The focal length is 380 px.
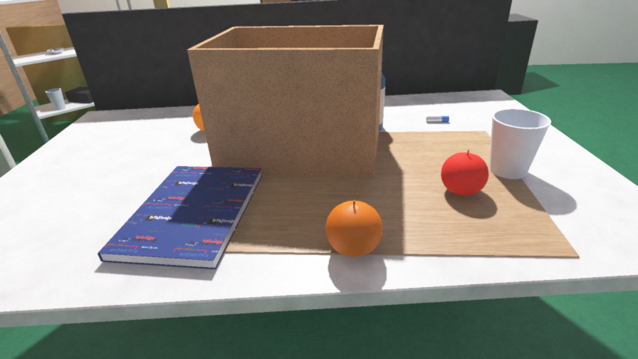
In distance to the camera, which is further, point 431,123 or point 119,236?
point 431,123

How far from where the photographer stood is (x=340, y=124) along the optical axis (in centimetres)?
62.3

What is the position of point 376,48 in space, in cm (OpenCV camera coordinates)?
(8.4, -19.3, 55.9)

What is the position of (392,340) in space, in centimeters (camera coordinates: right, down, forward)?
(20.8, 45.4, 107.8)

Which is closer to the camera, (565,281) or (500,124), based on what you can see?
(565,281)

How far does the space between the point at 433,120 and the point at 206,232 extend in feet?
1.880

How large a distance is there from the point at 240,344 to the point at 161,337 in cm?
23.7

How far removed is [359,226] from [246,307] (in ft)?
0.549

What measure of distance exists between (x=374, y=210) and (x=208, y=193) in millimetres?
282

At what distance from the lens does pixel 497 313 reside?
1142 millimetres

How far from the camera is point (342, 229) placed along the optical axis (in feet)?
1.528

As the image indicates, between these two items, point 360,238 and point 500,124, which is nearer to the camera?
point 360,238

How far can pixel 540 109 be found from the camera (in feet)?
8.156

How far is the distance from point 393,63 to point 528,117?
48.4 cm

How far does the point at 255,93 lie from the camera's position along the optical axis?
2.040 feet

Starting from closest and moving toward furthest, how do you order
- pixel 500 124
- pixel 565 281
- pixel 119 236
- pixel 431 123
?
1. pixel 565 281
2. pixel 119 236
3. pixel 500 124
4. pixel 431 123

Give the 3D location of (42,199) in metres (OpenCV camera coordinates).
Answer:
(-0.479, 0.034, 0.661)

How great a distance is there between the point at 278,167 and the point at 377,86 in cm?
22.8

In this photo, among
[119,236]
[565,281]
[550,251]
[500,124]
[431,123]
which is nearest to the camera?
[565,281]

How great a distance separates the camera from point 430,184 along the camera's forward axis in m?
0.645

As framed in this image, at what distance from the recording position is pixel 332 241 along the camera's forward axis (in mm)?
481

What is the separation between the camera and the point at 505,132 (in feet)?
1.994

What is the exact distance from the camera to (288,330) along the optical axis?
3.678 feet
